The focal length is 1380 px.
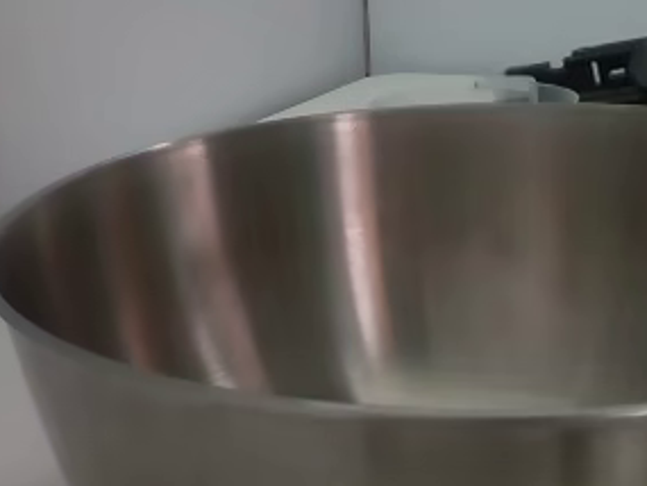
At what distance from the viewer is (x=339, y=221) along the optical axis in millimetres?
410

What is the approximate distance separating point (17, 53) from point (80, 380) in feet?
1.366

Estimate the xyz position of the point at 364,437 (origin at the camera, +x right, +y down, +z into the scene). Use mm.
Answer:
(6, 31, 223)

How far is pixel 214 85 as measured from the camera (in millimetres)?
786

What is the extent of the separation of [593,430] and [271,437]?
1.97 inches

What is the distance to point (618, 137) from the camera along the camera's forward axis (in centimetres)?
39.2

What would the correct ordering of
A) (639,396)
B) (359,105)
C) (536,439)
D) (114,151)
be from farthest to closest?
(359,105) > (114,151) > (639,396) > (536,439)

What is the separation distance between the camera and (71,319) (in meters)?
0.341

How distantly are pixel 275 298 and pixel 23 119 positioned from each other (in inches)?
11.28

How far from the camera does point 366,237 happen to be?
410 millimetres

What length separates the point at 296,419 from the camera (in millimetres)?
226

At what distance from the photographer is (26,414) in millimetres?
433

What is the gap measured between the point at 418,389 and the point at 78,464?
0.503 ft

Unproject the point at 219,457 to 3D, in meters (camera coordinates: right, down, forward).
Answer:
(-0.018, 0.036, 0.236)

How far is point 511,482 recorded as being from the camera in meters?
0.222

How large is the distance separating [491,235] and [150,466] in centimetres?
18.1

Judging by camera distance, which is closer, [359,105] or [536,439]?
[536,439]

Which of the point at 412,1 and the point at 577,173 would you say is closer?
the point at 577,173

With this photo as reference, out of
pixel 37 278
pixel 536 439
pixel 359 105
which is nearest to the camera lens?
pixel 536 439

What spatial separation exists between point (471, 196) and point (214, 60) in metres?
0.400

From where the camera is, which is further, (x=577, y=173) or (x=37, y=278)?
(x=577, y=173)

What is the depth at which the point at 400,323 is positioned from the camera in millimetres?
408

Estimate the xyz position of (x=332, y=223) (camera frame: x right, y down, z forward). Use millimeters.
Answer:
(3, -6, 410)
